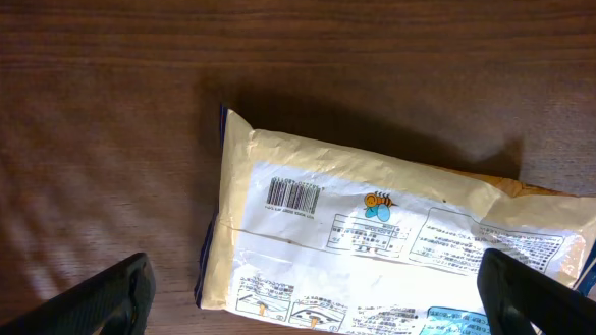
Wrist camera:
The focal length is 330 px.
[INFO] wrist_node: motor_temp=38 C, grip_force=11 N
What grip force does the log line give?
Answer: The log line gives a grip force of 11 N.
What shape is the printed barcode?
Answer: Roughly rectangular
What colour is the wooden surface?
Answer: The wooden surface is dark brown.
From the jaws, how far left or right is the cream bag at (420,187)?
Answer: 2.1 inches right.
Relative to the hand, does the barcode at (296,194) fall on the left or right?
Answer: Left.
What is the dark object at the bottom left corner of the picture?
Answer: A gripper finger
